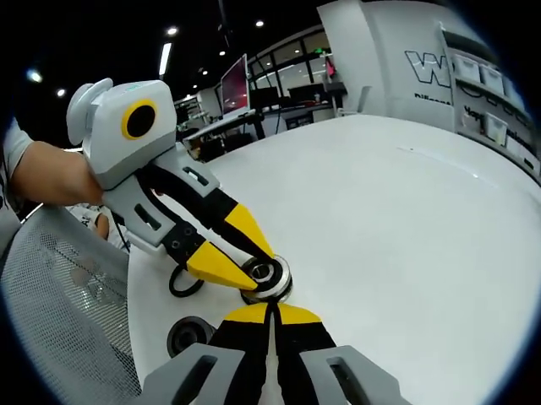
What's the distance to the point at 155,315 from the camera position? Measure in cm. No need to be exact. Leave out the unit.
13

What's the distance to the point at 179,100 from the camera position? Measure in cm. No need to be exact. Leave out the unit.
354

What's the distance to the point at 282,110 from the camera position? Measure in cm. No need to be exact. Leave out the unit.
170

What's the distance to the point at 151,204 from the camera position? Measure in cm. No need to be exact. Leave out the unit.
10

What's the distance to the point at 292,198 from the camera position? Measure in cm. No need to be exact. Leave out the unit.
24

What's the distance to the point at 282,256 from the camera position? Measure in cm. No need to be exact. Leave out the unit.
16

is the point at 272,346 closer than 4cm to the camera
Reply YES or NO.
NO.

